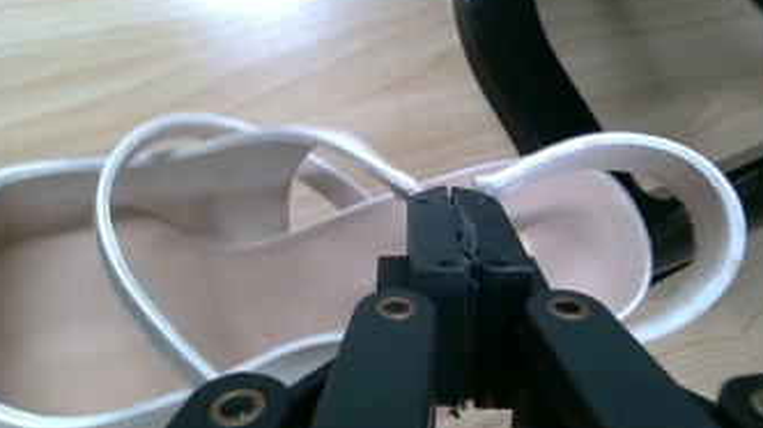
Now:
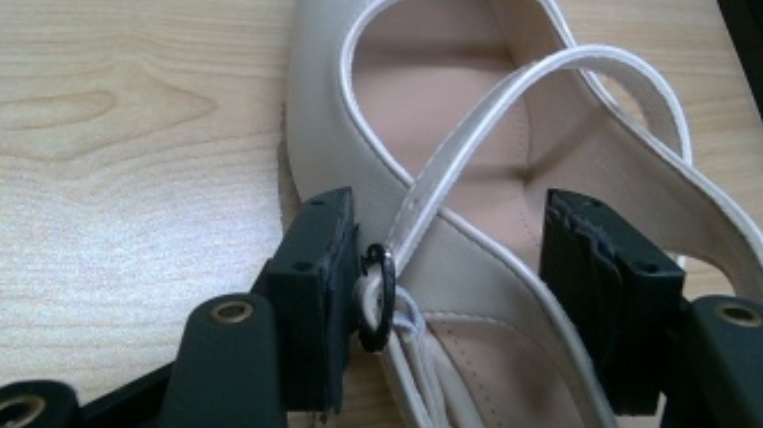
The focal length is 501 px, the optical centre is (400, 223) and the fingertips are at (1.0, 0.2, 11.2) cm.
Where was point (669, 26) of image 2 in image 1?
[427, 127]
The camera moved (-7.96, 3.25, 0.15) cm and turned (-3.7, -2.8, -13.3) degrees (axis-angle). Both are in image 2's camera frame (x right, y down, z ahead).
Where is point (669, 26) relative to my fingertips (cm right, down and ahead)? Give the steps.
Match in image 1: (427, 127)
Lens distortion: small
Without the rotation = (427, 127) rotated by (3.7, 2.8, 13.3) degrees = (478, 105)
Shift in x = 478 − 669 = -191 px
Pixels from centre = 478 − 400 = 78 px
Depth = (focal length × move right − pixels from centre × move ahead) / shift = (501 × (-7.96) − 78 × 0.15) / (-191) = (-3987.96 − 11.7) / (-191) = -3999.66 / (-191) = 20.9 cm
Right of the camera ≈ 11.4 cm
Down from the camera ≈ -8.3 cm
From the fingertips = (right, down, depth) − fingertips = (11.4, -8.3, 20.9) − (1.0, 0.2, 11.2) = (10.4, -8.5, 9.7) cm
If I closed now, would that point be between the fingertips? no
